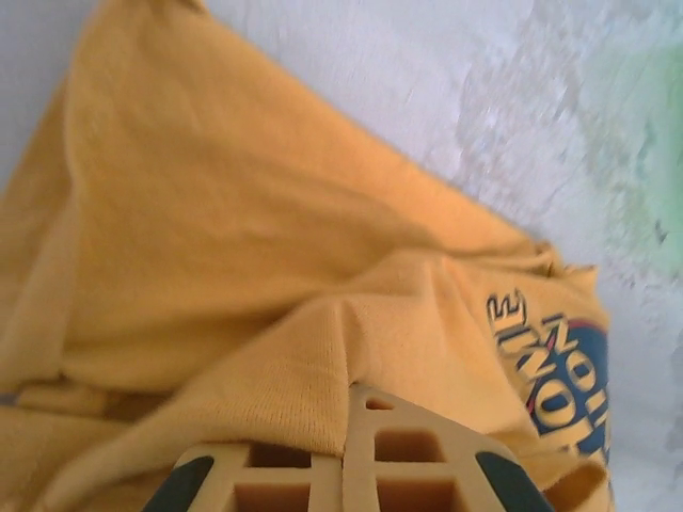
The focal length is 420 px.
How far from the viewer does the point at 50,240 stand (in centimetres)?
10.9

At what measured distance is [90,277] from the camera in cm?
11.4

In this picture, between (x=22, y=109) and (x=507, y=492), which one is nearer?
(x=507, y=492)

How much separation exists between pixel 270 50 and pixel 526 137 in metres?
0.17

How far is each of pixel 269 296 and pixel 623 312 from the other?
0.34m

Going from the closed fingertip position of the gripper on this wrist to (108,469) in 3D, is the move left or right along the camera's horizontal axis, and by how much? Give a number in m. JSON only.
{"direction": "left", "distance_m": 0.050}

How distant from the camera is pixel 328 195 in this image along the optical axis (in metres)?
0.16

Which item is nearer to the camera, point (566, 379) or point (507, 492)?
point (507, 492)

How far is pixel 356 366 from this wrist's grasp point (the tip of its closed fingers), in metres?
0.01

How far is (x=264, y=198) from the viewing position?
147 millimetres

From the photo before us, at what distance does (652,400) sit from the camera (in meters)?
0.40

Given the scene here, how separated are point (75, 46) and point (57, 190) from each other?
0.04 m

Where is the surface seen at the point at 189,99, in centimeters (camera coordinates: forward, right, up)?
(12.9, -4.6, 4.8)

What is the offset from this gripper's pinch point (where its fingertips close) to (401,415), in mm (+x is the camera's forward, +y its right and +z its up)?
(-18, 11, 5)

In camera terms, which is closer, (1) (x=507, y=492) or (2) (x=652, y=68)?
(1) (x=507, y=492)

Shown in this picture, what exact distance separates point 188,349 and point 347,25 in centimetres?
14.5

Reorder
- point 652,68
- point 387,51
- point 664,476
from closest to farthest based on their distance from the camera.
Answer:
point 387,51, point 652,68, point 664,476

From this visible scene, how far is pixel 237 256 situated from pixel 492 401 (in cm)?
10.5

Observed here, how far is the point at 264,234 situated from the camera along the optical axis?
0.15 meters

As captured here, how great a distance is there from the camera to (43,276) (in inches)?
4.09

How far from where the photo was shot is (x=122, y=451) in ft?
0.28

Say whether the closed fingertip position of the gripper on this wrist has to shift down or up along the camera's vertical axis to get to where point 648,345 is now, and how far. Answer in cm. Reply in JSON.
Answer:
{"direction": "down", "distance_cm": 5.2}

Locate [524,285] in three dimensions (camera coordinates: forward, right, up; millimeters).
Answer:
(207, 94, -16)

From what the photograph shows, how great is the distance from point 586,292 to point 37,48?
0.27 m

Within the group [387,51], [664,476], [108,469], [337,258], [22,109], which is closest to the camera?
[108,469]

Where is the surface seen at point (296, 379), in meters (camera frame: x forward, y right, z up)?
(0.079, -0.008, -0.024)

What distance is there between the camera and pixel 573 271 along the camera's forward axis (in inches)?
9.41
